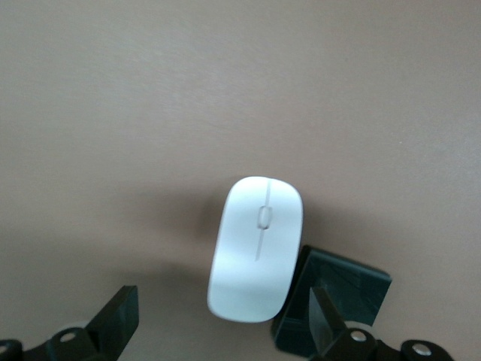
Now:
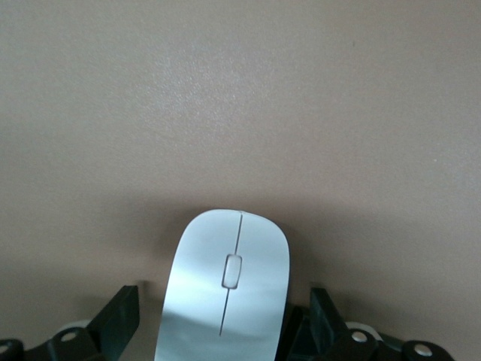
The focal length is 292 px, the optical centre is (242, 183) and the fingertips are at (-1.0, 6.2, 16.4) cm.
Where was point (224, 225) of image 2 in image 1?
[257, 186]
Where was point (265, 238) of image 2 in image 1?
[287, 196]
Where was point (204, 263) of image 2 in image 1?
[245, 213]
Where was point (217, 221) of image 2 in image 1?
[252, 183]
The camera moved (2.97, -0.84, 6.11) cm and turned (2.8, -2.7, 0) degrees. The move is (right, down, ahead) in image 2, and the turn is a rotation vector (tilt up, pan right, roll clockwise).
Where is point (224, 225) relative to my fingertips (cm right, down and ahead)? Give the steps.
Same point in image 1: (257, 186)
Lens distortion: small
Corrected for the turn = (257, 186) rotated by (-2.8, 2.7, 0) degrees = (271, 200)
Disparity in x = 271 - 224 = 47 px
Pixels from centre = 271 - 242 = 29 px
Depth = (focal length * move right - pixels from centre * move ahead) / disparity = (292 * 2.97 - 29 * 6.11) / 47 = (867.24 - 177.19) / 47 = 690.05 / 47 = 14.7 cm
Right of the camera = (x - centre x) * depth / focal length = (224 - 242) * 14.7 / 292 = -0.9 cm
Down from the camera = (y - centre y) * depth / focal length = (225 - 183) * 14.7 / 292 = 2.1 cm
Offset = (right, down, depth) - fingertips = (-0.9, 2.1, 14.7) - (-1.0, 6.2, 16.4) = (0.1, -4.1, -1.7) cm
Between the fingers? no
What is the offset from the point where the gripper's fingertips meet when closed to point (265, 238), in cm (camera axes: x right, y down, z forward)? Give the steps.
Same point in image 1: (287, 196)
Lens distortion: small
Corrected for the turn = (287, 196) rotated by (-2.8, 2.7, 0) degrees = (301, 211)
Disparity in x = 301 - 265 = 36 px
Pixels from centre = 301 - 242 = 59 px
Depth = (focal length * move right - pixels from centre * move ahead) / disparity = (292 * 2.97 - 59 * 6.11) / 36 = (867.24 - 360.49) / 36 = 506.75 / 36 = 14.1 cm
Right of the camera = (x - centre x) * depth / focal length = (265 - 242) * 14.1 / 292 = 1.1 cm
Down from the camera = (y - centre y) * depth / focal length = (238 - 183) * 14.1 / 292 = 2.7 cm
Offset = (right, down, depth) - fingertips = (1.1, 2.7, 14.1) - (-1.0, 6.2, 16.4) = (2.1, -3.5, -2.3) cm
Between the fingers? no
